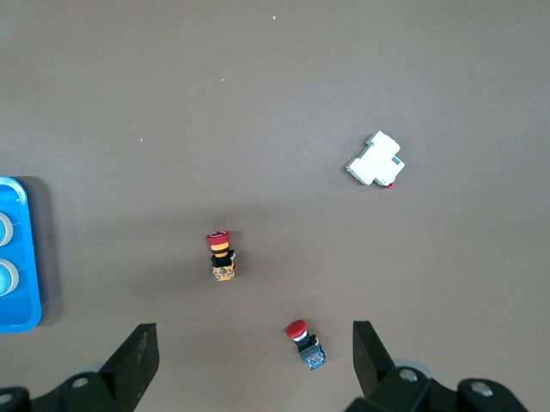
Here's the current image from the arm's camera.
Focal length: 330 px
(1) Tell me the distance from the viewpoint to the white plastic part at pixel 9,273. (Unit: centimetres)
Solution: 55.6 centimetres
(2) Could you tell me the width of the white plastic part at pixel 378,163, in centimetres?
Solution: 7.8 centimetres
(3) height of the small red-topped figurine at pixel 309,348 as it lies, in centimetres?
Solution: 2.9 centimetres
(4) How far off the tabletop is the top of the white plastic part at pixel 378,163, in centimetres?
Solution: 3.5 centimetres
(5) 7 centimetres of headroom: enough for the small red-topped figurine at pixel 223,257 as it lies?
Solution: yes
